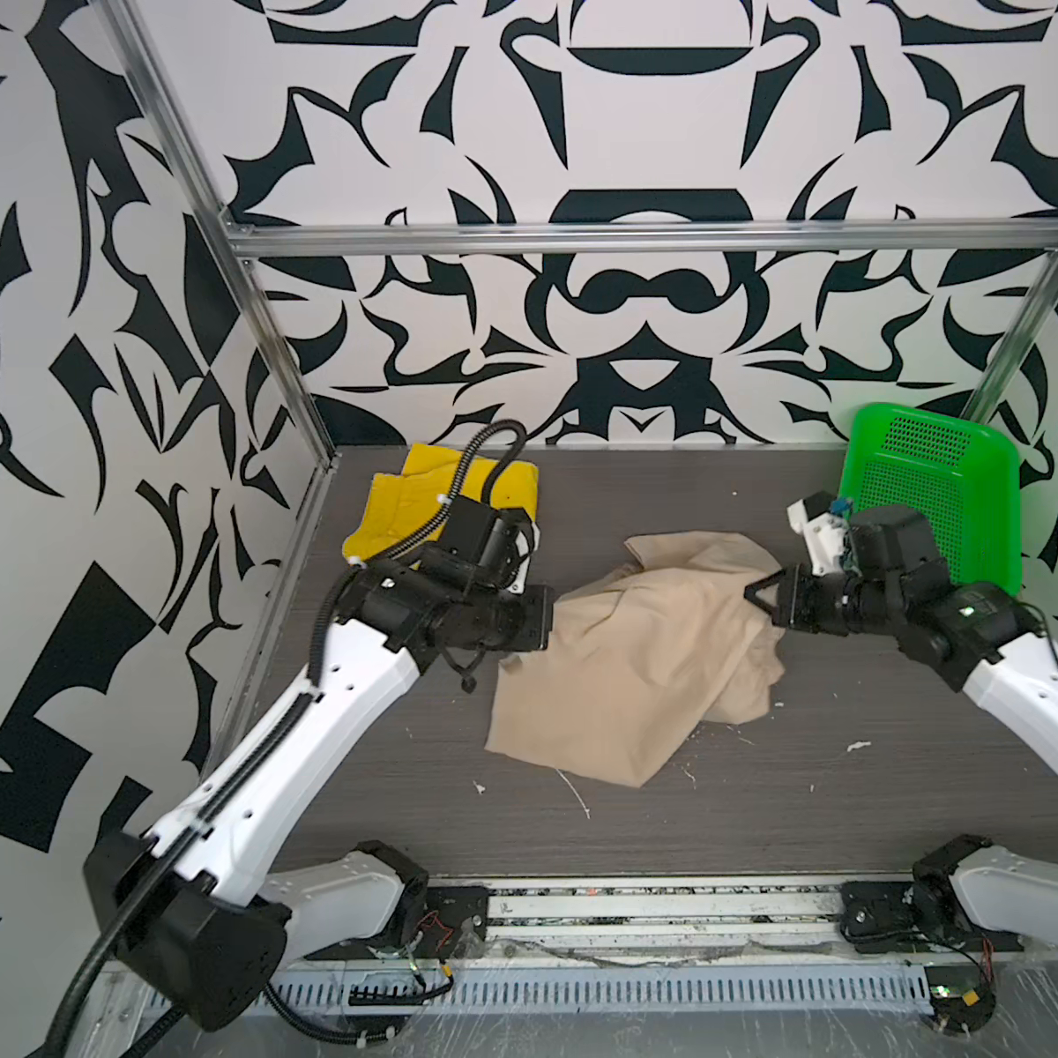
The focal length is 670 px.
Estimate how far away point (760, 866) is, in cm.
79.9
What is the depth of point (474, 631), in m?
0.593
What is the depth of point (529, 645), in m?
0.657
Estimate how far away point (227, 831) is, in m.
0.400
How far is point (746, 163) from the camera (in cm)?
90.1
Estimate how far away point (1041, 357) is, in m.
1.067
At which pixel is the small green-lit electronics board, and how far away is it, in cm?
(963, 1002), 71.4 cm
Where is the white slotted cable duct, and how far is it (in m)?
(697, 983), 0.721 m
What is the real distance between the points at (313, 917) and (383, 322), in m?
0.860
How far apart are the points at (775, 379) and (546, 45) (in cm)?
62.5
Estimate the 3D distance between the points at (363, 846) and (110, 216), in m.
0.752
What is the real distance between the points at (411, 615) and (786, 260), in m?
0.801
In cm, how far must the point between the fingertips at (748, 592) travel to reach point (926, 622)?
24.3
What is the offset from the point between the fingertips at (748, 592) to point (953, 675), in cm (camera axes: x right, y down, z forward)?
11.9, 4.0, -23.0
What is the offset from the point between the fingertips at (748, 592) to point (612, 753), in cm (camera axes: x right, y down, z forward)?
-15.6, 21.6, 9.0
